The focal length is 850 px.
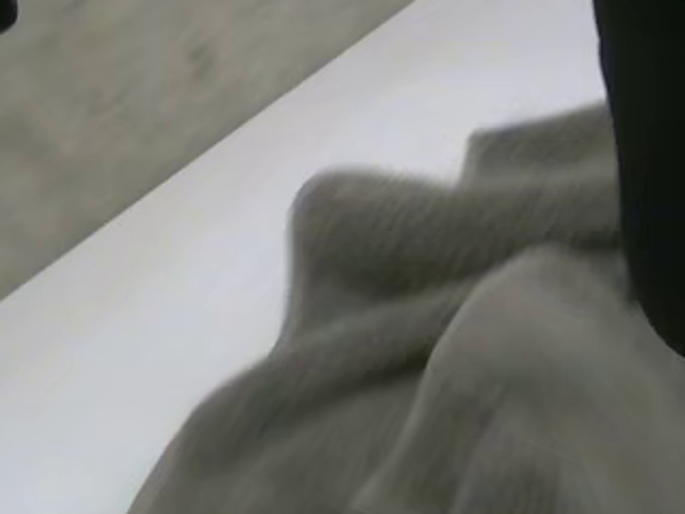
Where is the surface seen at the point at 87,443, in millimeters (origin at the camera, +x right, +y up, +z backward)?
(-140, -102, -466)

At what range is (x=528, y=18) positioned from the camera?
70.5 centimetres

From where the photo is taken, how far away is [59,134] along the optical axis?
68.5 cm

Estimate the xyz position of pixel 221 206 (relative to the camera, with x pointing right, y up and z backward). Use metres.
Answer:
(-0.093, 0.039, -0.648)

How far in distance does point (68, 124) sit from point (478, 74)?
33.6cm

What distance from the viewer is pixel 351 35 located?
0.849 metres

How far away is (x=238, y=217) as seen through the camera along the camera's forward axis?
61.8 centimetres

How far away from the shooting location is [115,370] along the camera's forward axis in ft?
1.692

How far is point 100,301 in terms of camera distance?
0.596m

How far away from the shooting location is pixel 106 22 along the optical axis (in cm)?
69.7

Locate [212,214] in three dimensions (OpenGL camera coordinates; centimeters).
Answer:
(-9.8, 3.2, -63.8)

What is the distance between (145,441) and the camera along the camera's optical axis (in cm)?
44.5

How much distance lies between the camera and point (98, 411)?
486mm

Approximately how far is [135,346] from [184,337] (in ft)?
0.123
